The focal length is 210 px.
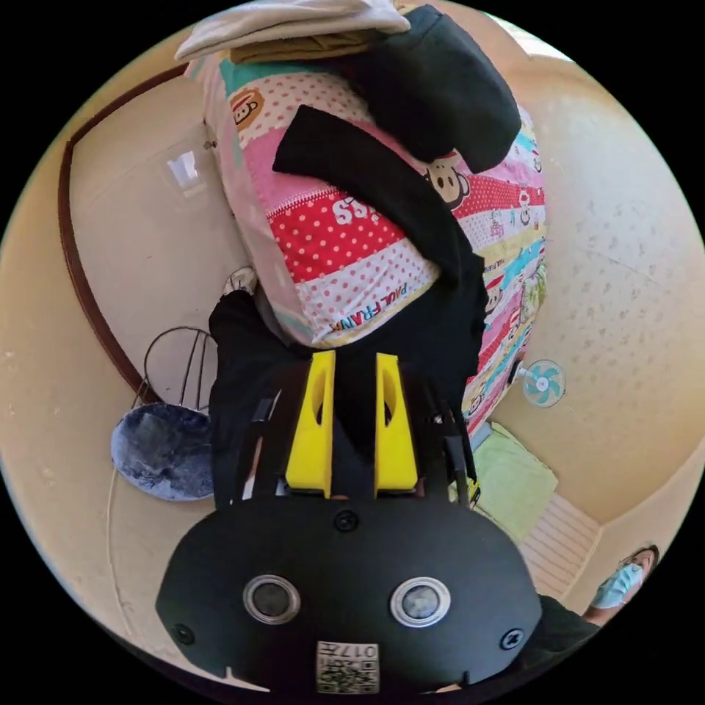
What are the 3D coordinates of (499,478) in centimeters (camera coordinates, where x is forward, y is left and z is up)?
(186.3, -170.0, -139.3)

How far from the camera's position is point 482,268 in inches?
20.76

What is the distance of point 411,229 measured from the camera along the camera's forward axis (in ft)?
1.093

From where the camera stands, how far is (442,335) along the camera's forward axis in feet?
1.670

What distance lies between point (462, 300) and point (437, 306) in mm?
114

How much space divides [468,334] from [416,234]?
1.312 ft

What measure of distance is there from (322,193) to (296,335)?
29.5 centimetres

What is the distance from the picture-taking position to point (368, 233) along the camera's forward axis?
0.991ft

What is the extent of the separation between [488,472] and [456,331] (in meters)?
2.376

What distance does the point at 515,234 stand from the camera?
2.153 ft

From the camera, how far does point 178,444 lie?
0.382m

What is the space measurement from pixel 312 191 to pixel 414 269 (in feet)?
0.830

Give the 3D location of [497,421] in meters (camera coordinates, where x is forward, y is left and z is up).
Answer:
(2.305, -1.876, -0.806)

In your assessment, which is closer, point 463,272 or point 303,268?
point 303,268

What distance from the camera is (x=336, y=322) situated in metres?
0.355

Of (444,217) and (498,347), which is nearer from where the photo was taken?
(444,217)

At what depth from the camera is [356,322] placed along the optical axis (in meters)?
0.367

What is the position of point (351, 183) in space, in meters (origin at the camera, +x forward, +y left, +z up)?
(0.239, 0.006, 0.256)

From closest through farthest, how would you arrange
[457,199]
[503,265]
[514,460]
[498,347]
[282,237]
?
[282,237] < [457,199] < [503,265] < [498,347] < [514,460]

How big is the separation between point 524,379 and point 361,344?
1.812 m

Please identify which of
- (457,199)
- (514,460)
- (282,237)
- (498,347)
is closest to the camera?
(282,237)

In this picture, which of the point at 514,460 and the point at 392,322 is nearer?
the point at 392,322

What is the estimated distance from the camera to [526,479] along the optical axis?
171.9cm
